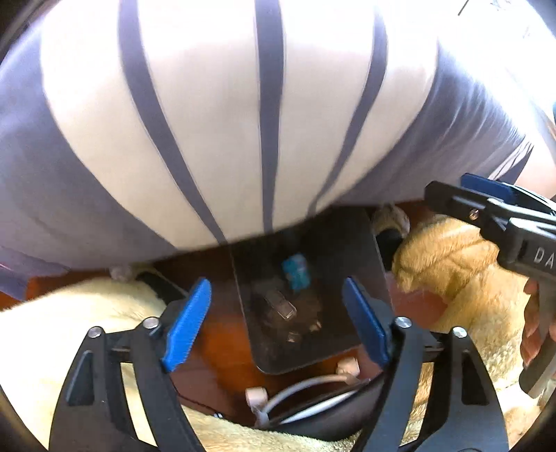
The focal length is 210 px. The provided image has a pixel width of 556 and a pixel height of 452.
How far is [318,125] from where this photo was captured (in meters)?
0.110

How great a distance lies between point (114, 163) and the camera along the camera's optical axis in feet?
0.274

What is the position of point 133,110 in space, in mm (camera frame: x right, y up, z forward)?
(-63, 49, 67)

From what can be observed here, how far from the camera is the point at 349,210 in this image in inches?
12.76

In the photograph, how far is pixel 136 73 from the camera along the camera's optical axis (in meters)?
0.055

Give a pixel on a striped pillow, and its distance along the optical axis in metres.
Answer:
[215, 114], 0.086 metres

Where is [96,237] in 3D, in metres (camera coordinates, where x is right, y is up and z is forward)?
(-0.155, -0.011, 0.131)

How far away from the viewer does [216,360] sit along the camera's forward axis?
0.401 m

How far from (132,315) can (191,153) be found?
0.240m

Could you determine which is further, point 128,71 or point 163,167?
point 163,167

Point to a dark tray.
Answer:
(350, 243)

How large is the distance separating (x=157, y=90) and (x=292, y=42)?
60mm

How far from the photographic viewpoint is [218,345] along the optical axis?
1.366ft

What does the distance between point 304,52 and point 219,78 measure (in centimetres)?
3.8

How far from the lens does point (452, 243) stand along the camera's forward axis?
26.8 cm

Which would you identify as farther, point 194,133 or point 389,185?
point 389,185

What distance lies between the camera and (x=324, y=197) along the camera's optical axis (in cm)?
21.7

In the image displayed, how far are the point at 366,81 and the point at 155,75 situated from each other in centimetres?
10.0

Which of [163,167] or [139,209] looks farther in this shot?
[139,209]
